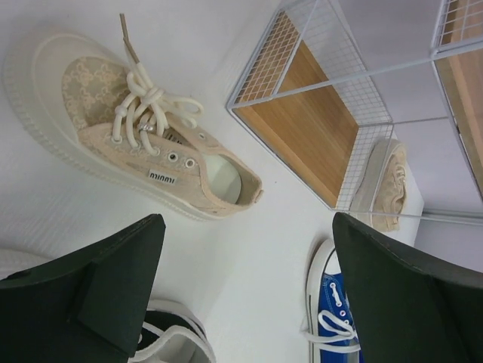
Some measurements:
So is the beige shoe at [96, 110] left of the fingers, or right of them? Left.
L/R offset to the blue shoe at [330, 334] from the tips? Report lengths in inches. Approximately 5.7 inches right.
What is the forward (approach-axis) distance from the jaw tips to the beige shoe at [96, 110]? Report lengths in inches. Roughly 4.7 inches ahead of the tips.
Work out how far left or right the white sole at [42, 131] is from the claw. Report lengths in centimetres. My estimate is 17.5 centimetres left.
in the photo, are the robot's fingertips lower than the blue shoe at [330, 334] No.
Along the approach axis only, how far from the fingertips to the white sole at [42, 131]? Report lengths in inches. Close to 4.3 inches.
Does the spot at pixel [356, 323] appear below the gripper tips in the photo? Yes.
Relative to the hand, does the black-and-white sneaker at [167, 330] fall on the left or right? The answer is left.
